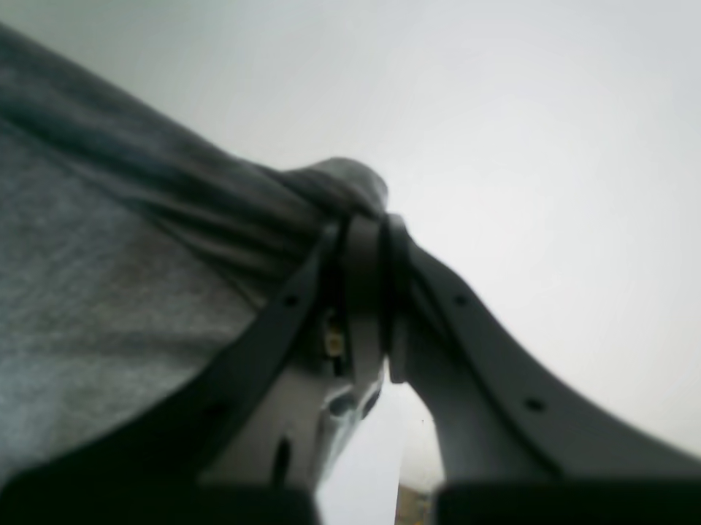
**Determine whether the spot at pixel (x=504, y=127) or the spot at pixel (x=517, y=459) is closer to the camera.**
The spot at pixel (x=517, y=459).

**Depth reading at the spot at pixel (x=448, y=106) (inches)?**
17.0 inches.

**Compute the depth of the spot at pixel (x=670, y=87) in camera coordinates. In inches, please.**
15.7 inches.

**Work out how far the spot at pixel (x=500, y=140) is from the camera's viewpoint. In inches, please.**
17.7 inches.

